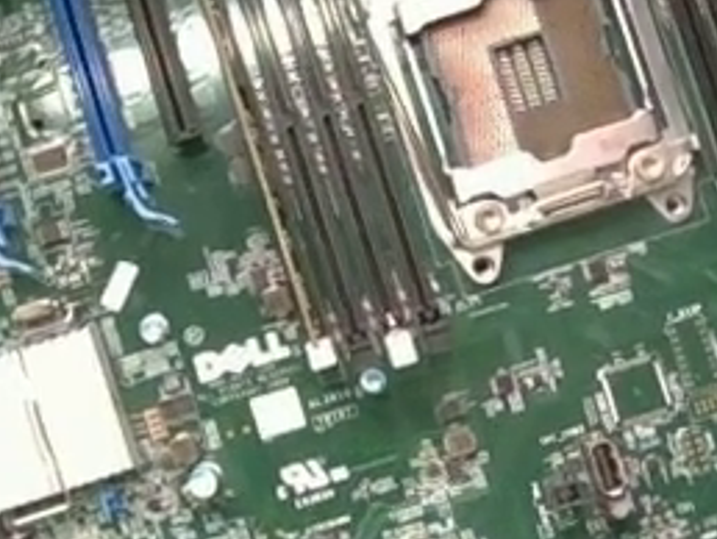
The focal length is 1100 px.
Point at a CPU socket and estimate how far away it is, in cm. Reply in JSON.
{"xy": [532, 81], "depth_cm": 30.5}
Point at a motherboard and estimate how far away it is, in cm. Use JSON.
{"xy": [345, 54], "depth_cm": 30.5}
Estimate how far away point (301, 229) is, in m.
0.306
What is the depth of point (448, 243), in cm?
30.5
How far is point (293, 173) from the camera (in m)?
0.304
